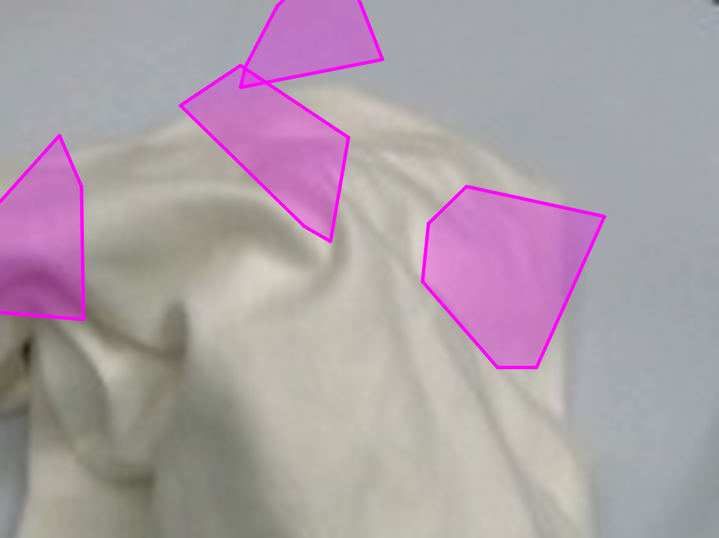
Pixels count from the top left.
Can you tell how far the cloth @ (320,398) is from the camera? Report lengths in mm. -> 194 mm
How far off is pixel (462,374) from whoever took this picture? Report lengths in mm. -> 220 mm
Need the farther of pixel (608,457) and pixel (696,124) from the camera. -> pixel (696,124)
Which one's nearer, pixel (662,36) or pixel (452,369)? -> pixel (452,369)
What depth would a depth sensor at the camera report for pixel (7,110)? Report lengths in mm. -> 372 mm
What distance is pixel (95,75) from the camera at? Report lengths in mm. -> 391 mm
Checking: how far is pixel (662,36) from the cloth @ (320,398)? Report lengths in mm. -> 313 mm
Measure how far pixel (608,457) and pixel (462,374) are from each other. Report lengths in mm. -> 83 mm
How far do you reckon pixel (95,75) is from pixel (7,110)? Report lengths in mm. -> 35 mm
